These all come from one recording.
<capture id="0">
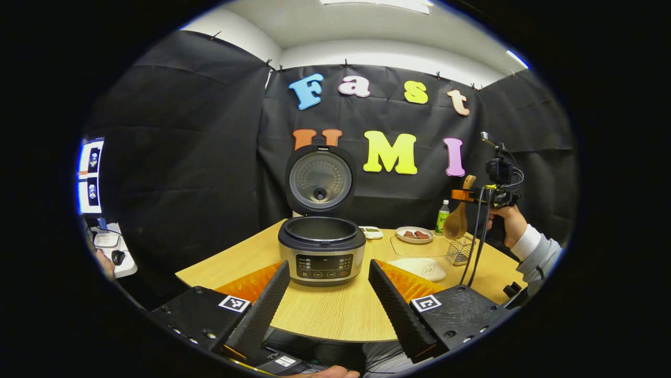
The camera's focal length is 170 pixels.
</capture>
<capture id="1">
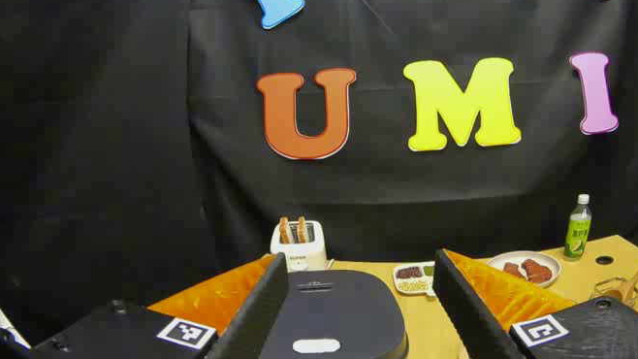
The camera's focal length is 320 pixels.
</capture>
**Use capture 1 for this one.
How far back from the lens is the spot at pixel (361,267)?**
857 mm.

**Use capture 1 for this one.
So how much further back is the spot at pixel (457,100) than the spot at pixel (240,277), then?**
625 mm.

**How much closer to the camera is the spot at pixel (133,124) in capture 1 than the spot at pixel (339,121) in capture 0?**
194 mm.

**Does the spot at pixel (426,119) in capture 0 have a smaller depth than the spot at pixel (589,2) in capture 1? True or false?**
False.

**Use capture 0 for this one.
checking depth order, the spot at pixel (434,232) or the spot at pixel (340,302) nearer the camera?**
The spot at pixel (340,302).

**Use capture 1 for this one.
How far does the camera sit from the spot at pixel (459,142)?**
783 mm.

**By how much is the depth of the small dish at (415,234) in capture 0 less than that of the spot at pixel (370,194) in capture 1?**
172 mm.

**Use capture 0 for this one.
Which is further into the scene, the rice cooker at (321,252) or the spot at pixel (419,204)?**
The spot at pixel (419,204).

